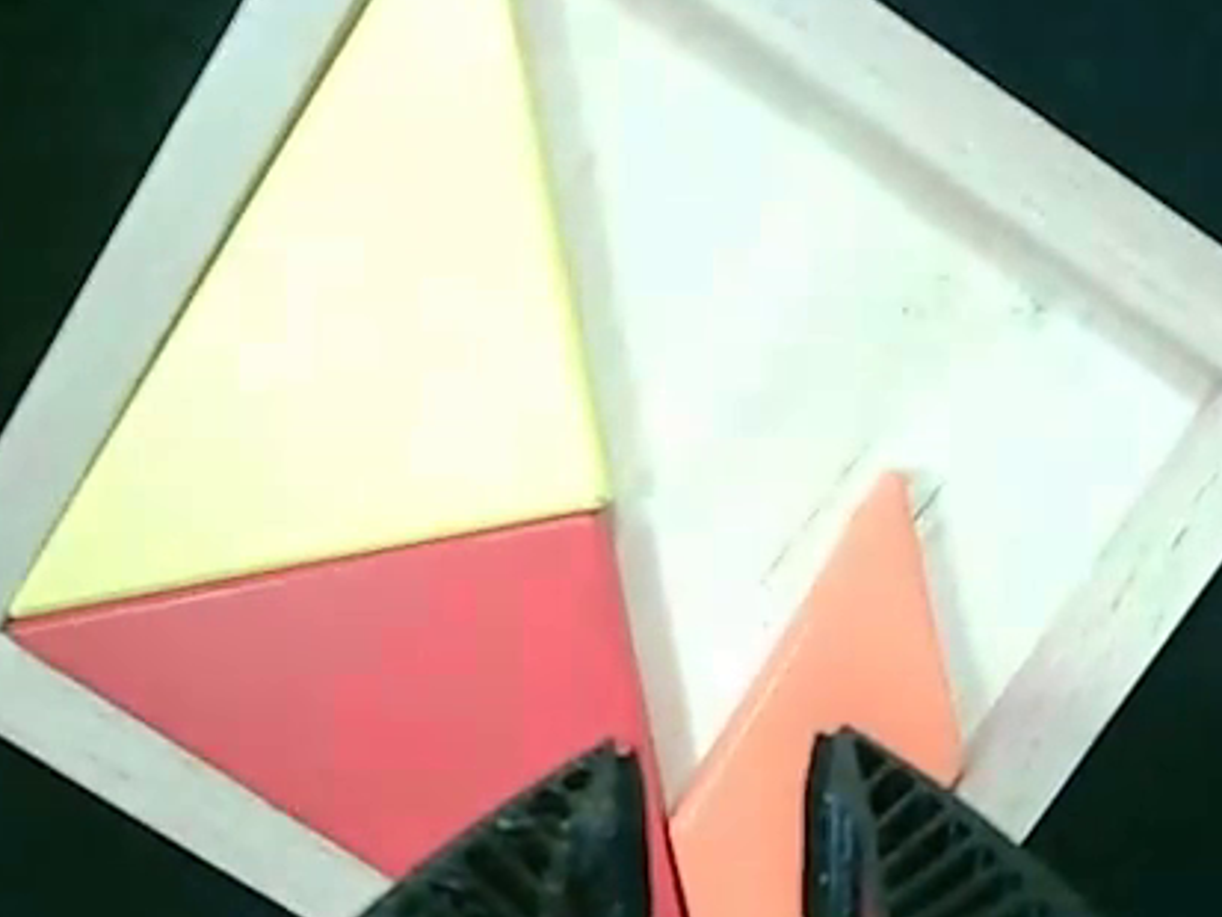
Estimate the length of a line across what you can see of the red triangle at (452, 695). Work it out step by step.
Real size: about 4.8 cm
Opposite edges: (355, 854), (562, 519)
Apparent size = sqrt((562 - 355)^2 + (854 - 519)^2) = 394 px
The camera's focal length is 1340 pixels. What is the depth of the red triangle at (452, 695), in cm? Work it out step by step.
Distance from the camera = focal length * real size / apparent size = 1340 * 4.8 / 394 = 16.3 cm
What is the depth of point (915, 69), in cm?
15.4
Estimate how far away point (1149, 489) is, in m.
0.163
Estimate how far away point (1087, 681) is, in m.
0.166
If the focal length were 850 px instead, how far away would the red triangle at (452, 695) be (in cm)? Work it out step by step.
Distance from the camera = focal length * real size / apparent size = 850 * 4.8 / 394 = 10.4 cm
